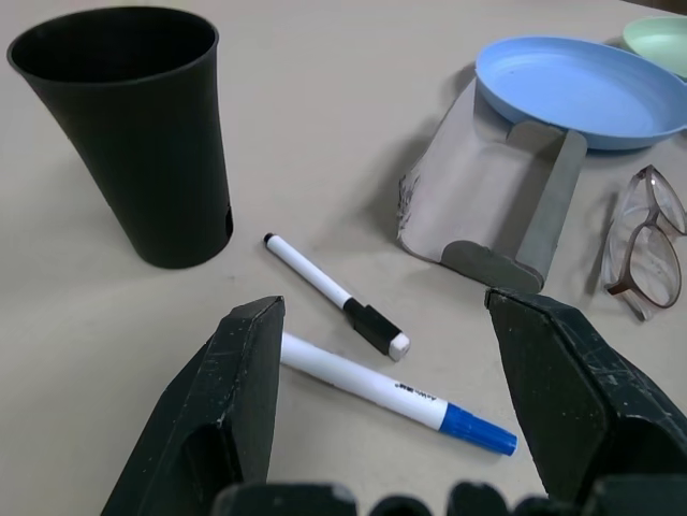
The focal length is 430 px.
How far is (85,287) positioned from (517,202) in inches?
9.79

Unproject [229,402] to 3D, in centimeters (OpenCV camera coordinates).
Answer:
(-1.7, 2.1, 6.2)

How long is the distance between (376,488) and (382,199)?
0.542ft

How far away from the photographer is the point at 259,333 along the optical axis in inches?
3.11

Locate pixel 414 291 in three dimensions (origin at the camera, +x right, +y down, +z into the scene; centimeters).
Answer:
(3.7, 1.7, 22.2)

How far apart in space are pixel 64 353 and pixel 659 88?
472mm

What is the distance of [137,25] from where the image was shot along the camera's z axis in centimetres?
18.8

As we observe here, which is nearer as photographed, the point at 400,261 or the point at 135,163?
the point at 135,163

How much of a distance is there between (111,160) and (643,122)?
385 millimetres

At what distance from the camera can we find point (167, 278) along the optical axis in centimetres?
21.7

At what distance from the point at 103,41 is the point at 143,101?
0.063 meters

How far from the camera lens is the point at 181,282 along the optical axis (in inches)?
8.54

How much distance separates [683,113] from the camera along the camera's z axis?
326 mm

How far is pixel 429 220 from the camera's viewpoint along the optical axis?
9.99 inches

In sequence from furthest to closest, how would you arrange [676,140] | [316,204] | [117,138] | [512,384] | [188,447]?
[676,140] > [316,204] > [117,138] > [512,384] > [188,447]

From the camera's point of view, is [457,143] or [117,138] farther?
[457,143]

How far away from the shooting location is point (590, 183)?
288 millimetres

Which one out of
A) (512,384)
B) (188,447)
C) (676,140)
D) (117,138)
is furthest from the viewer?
(676,140)

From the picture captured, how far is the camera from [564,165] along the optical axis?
10.00 inches

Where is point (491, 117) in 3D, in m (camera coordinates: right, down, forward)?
(0.115, -0.111, 0.330)

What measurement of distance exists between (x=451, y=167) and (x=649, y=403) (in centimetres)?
23.4

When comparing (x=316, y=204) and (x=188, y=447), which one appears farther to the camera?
(x=316, y=204)

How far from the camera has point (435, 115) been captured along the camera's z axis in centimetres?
33.5
